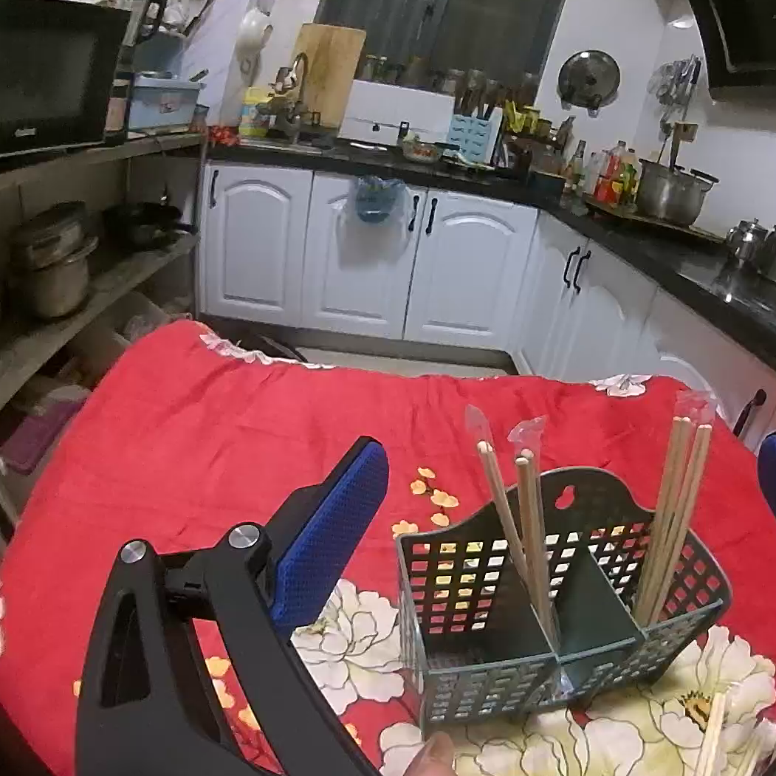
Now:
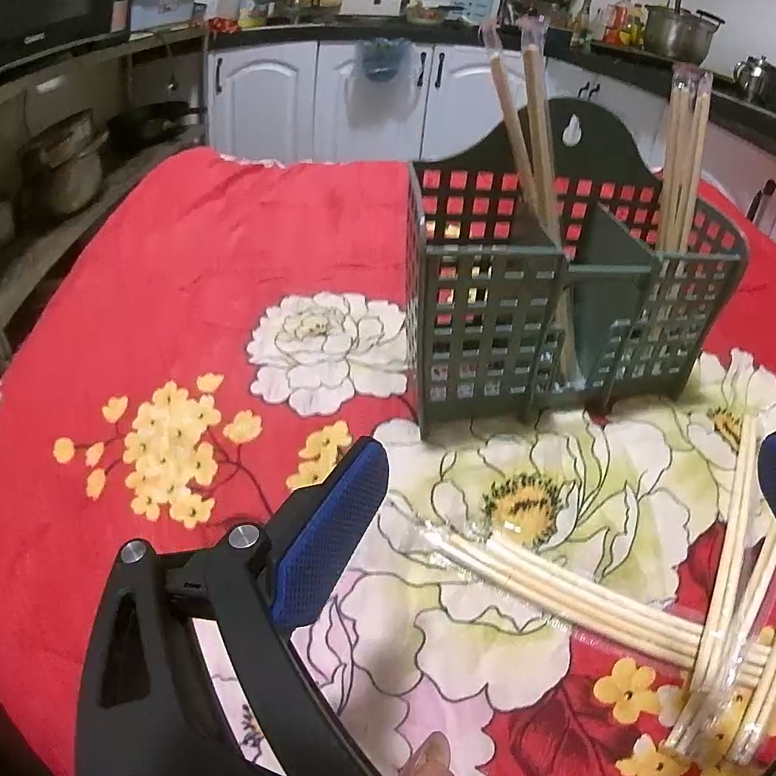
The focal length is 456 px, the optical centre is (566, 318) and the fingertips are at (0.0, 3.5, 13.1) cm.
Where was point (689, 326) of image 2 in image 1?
[669, 647]
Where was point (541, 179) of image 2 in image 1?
[531, 556]
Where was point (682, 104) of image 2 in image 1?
[683, 437]
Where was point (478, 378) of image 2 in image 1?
[474, 708]
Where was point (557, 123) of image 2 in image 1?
[549, 493]
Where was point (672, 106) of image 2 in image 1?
[673, 426]
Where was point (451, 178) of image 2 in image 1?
[441, 547]
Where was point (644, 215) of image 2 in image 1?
[632, 542]
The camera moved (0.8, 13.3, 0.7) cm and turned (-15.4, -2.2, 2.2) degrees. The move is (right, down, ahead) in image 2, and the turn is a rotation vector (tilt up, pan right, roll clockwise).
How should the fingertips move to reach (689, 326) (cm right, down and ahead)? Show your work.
In image 1: (669, 647)
Lens distortion: too large to triangulate
Estimated depth ≈ 26.3 cm
Right of the camera ≈ 7.3 cm
Down from the camera ≈ 0.5 cm
Offset = (right, down, depth) - fingertips = (7.3, 0.5, 26.3) - (0.0, 3.5, 13.1) = (7.3, -3.0, 13.2) cm
Between the fingers? no
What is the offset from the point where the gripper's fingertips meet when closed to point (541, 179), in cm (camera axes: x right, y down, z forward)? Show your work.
In image 1: (531, 556)
Lens distortion: too large to triangulate
Estimated depth ≈ 21.3 cm
Right of the camera ≈ -1.2 cm
Down from the camera ≈ -6.7 cm
Offset = (right, down, depth) - fingertips = (-1.2, -6.7, 21.3) - (0.0, 3.5, 13.1) = (-1.2, -10.2, 8.2) cm
Between the fingers? no
